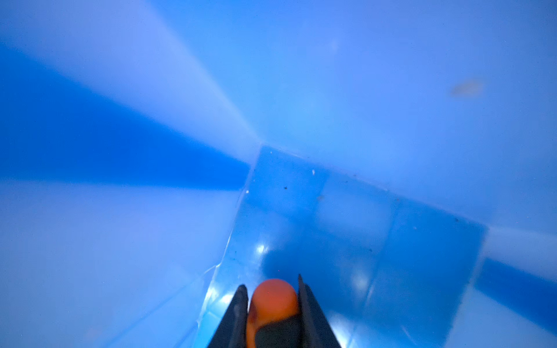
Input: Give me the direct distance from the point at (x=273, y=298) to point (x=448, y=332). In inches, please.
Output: 3.8 in
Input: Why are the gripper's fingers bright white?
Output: They aren't white; the gripper's fingers are black.
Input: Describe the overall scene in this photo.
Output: The camera looks down into a blue, smooth-walled container with shiny spots of light and small specks on its floor. At the bottom edge of the view, a gripper has a rounded orange object between its fingers. Nothing else is clearly lying in the container.
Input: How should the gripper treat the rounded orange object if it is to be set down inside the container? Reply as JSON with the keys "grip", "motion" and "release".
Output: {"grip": "keep a steady, moderate hold so the rounded surface does not slip", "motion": "lower it slowly and keep clear of the walls", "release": "open the fingers gently once it rests on the floor, since it may roll"}
